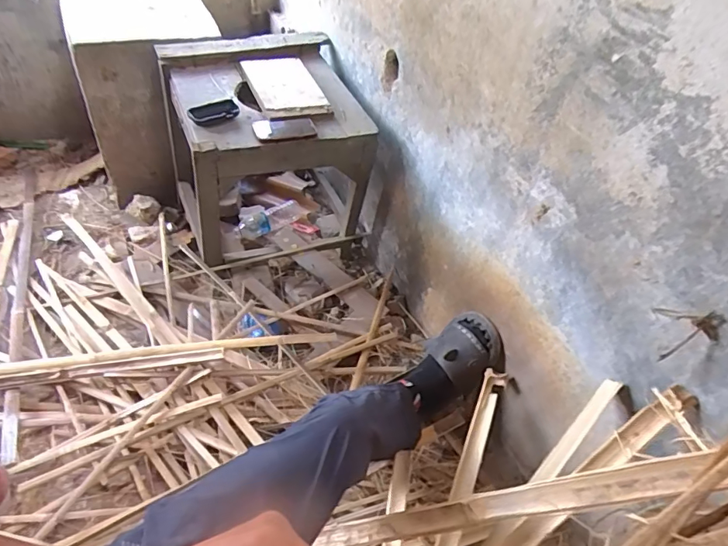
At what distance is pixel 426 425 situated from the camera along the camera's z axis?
1035mm

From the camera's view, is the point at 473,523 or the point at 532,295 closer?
the point at 473,523

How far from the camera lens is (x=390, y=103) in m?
1.139

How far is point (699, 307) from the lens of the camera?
63.1cm

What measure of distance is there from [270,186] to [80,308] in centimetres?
66.7

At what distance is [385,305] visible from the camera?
127.2cm

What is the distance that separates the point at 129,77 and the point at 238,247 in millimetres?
526

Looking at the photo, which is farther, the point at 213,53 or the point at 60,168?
the point at 60,168

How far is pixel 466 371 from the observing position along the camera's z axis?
1012 mm

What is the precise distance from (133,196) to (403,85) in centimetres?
86.6

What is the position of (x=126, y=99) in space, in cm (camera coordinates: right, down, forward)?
(-64.4, -47.0, 126.9)

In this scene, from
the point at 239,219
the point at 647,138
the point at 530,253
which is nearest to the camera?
the point at 647,138

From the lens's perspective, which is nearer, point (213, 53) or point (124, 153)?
point (213, 53)

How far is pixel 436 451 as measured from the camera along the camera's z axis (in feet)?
3.440

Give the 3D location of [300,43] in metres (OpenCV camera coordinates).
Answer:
(-0.177, -0.635, 1.319)

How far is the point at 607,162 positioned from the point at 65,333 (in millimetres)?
1124

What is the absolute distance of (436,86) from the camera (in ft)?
3.183

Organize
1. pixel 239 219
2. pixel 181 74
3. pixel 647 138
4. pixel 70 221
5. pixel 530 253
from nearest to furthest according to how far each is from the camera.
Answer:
pixel 647 138
pixel 530 253
pixel 181 74
pixel 70 221
pixel 239 219

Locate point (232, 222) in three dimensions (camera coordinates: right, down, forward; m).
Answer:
(-0.406, -0.157, 1.464)

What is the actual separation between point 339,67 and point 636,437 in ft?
3.583

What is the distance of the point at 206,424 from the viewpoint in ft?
3.120

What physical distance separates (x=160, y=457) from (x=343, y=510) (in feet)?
1.201

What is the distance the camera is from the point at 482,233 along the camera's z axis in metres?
0.963
